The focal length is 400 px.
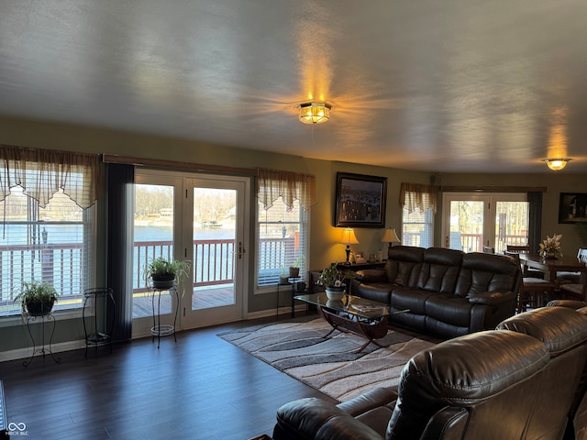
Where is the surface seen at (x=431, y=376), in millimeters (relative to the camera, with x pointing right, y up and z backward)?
(406, -460, -1175)

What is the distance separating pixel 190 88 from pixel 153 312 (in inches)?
121

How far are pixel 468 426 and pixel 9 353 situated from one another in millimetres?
4445

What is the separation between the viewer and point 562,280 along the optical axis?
597cm

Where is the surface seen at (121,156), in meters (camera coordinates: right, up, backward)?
(-1.95, 0.72, -4.54)

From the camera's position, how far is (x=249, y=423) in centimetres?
285

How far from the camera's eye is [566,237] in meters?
7.74

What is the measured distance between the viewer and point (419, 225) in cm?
805

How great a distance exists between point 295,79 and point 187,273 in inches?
129

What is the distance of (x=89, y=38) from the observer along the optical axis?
6.86 feet

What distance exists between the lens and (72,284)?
14.3ft

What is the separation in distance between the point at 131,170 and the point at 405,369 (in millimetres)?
4152

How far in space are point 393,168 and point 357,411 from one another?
19.8ft

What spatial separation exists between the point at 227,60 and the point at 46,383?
313 cm

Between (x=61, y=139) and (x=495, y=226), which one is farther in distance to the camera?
(x=495, y=226)

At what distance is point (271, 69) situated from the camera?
2477 millimetres

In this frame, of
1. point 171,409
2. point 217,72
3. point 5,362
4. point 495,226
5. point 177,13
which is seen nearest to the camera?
point 177,13

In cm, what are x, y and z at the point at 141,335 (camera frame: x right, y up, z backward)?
(-184, -139, -483)

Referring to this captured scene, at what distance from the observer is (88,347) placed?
439cm

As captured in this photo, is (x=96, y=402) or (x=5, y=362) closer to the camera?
(x=96, y=402)

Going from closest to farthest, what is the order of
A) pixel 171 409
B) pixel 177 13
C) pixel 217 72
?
pixel 177 13, pixel 217 72, pixel 171 409

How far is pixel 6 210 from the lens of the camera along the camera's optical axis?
3.97 meters
